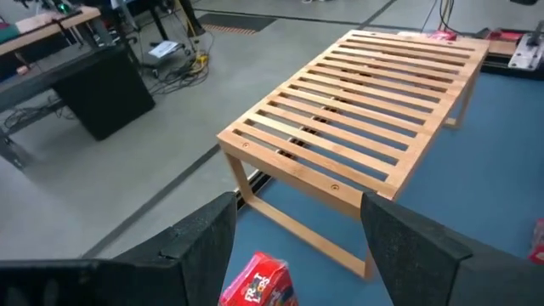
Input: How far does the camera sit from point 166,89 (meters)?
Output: Close to 2.841 meters.
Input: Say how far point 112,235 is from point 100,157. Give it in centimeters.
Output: Approximately 88.4 centimeters.
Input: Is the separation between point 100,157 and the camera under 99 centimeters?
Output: nope
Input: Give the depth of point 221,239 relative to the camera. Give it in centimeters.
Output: Maybe 8.6 centimeters.
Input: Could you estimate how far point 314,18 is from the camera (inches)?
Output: Roughly 129.6 inches.
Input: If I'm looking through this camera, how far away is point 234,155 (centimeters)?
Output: 41.2 centimeters or so.
